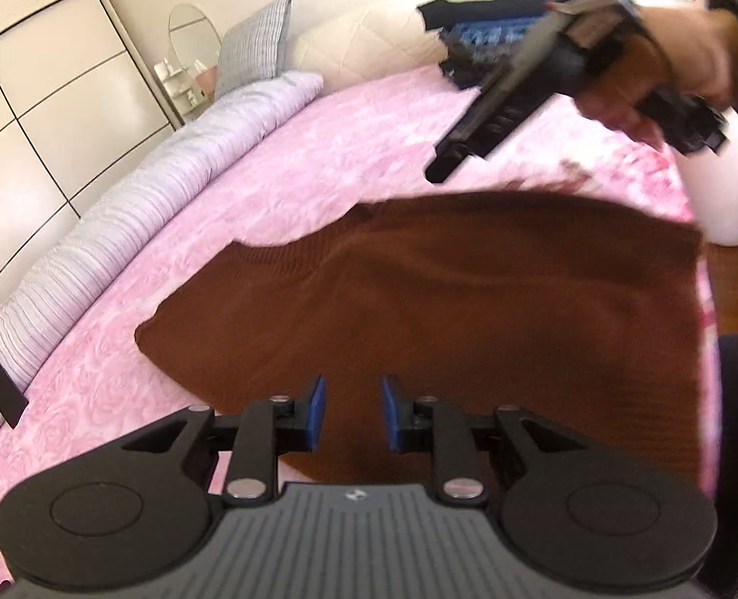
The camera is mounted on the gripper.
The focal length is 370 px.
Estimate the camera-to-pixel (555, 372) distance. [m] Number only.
0.158
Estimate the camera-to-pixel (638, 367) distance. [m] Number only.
0.138
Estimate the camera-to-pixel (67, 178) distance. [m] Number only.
1.513
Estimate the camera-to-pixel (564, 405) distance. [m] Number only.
0.145
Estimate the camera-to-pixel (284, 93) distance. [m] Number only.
1.058
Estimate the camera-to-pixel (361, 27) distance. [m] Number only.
0.989
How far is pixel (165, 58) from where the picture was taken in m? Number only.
1.635
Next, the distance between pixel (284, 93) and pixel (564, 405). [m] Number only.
1.223
